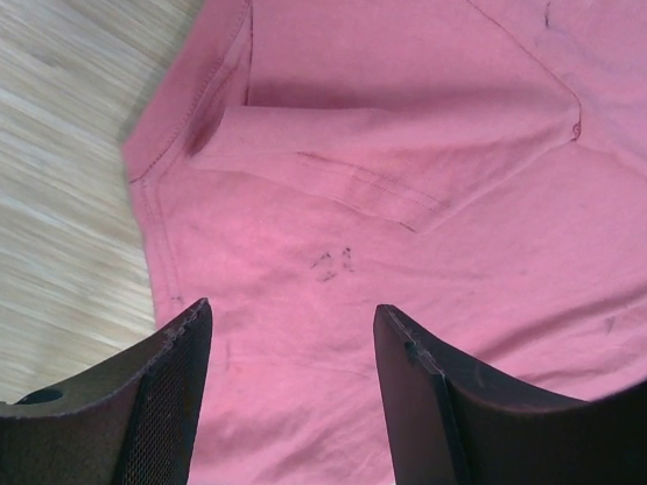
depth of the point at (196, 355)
About 0.122 m

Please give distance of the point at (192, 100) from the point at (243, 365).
About 0.177 m

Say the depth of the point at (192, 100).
About 0.234 m

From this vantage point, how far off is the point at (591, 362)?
About 0.385 m

